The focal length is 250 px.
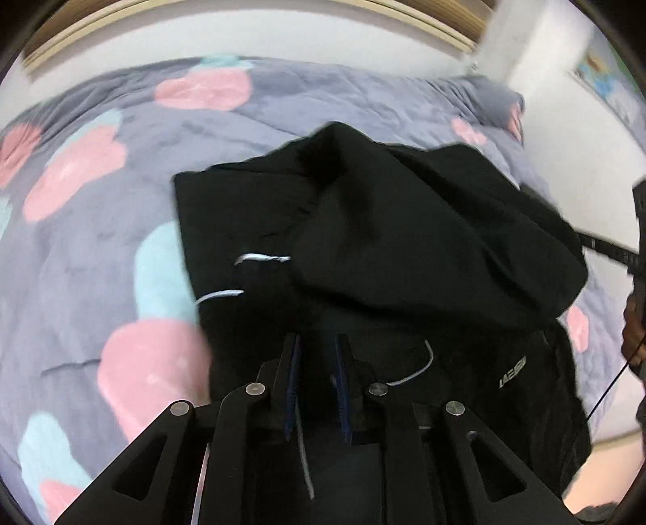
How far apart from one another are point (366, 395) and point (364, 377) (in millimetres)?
12

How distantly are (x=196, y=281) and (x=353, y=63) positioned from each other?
2.491 ft

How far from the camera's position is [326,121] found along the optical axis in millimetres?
408

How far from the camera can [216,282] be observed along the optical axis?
0.185m

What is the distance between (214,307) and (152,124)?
41.9 centimetres

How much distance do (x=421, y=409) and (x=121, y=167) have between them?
1.520 feet

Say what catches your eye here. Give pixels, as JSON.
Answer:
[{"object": "black hooded garment", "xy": [404, 242]}, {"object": "grey-blue quilt", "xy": [101, 194]}]

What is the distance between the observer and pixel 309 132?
1.263 ft

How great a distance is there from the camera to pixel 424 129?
471 millimetres

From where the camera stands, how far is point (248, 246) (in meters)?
0.203

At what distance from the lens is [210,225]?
0.211 metres

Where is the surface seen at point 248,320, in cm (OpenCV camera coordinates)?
(-4.8, 3.1, 16.8)

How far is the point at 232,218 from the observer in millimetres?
215

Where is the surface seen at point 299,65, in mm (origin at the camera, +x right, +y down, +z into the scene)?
(-46, -528, 461)

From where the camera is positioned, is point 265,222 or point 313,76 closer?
point 265,222

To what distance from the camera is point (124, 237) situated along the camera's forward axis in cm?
23.6

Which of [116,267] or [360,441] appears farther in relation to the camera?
[116,267]

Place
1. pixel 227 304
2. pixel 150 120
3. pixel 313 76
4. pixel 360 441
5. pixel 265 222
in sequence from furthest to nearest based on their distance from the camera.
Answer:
pixel 313 76 → pixel 150 120 → pixel 265 222 → pixel 227 304 → pixel 360 441
